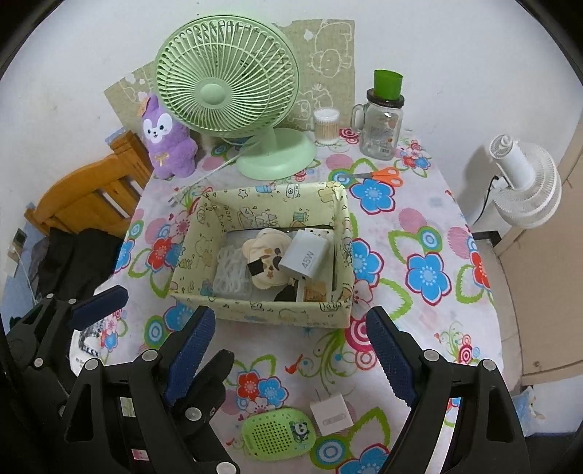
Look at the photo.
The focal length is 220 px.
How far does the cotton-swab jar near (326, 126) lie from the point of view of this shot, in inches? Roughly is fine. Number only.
17
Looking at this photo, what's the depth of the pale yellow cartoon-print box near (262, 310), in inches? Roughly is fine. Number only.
8
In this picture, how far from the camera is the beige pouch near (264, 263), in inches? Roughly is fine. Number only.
12
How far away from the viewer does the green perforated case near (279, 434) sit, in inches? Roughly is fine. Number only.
8
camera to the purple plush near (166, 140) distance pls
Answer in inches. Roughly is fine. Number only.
16
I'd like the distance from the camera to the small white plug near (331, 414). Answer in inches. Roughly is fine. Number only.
8
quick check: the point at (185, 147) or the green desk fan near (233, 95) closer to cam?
green desk fan near (233, 95)
